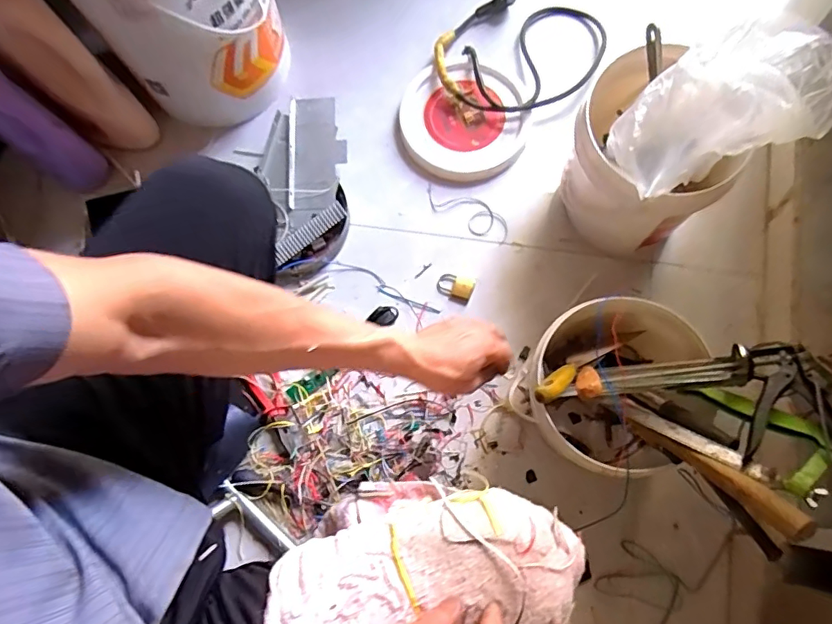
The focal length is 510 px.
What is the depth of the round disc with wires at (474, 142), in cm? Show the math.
Opposite edges: (396, 122), (531, 122)
Real size: about 23.1 cm
Apparent size = 531 - 396 = 135 px
Distance = focal length * real size / apparent size = 510 * 23.1 / 135 = 87.3 cm
